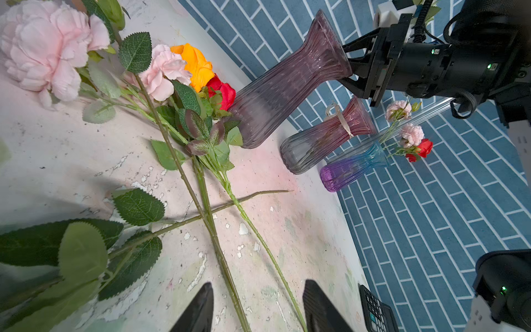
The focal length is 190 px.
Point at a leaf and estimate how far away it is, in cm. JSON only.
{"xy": [135, 47], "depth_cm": 18.9}
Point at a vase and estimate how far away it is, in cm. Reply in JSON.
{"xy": [266, 101], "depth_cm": 32.0}
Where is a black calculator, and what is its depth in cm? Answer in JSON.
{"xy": [379, 314], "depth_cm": 56.4}
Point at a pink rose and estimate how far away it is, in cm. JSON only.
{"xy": [168, 64], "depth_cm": 21.2}
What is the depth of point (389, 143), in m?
0.85
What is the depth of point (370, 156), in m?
0.66
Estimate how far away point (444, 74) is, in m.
0.23
